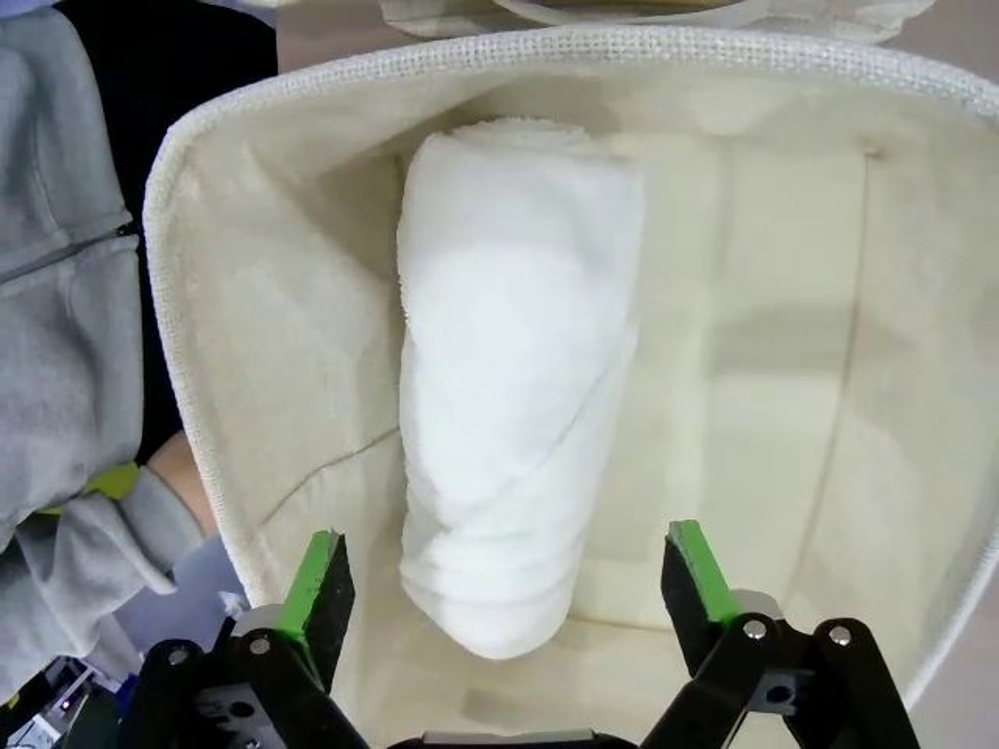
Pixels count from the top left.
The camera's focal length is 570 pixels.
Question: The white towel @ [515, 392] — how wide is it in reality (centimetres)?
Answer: Something like 8 cm.

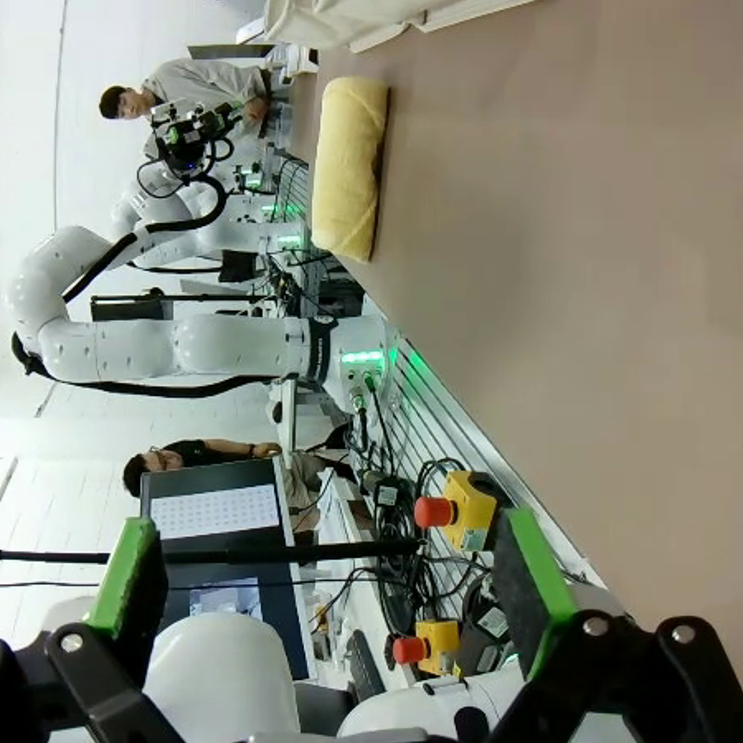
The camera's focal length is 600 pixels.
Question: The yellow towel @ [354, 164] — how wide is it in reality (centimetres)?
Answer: Something like 8 cm.

